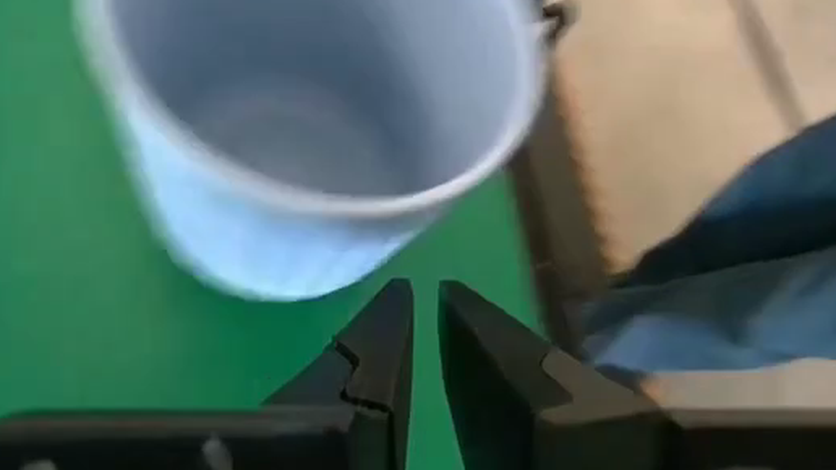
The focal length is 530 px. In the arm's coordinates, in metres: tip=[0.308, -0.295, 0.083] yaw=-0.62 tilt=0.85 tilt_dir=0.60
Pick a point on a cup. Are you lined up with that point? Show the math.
Cup: pixel (311, 42)
Spot straight below the gripper: (333, 356)
Gap right in the image ≈ -0.022 m
Gap up in the image ≈ 0.086 m
Image right, in the arm's axes = (cos(yaw), sin(yaw)) = (cos(-0.62), sin(-0.62)) = (0.814, -0.581)
Image up, in the arm's axes = (-sin(yaw), cos(yaw)) = (0.581, 0.814)
Move = gap right · image right + gap up · image up = -0.022 · (0.814, -0.581) + 0.086 · (0.581, 0.814) = (0.032, 0.083) m
Target = tip + move = (0.308, -0.295) + (0.032, 0.083) = (0.340, -0.212) m
Length of the move = √(0.032² + 0.083²) = 0.089 m
Lined up (within 0.02 m)? 0.089 ≥ 0.02, so no
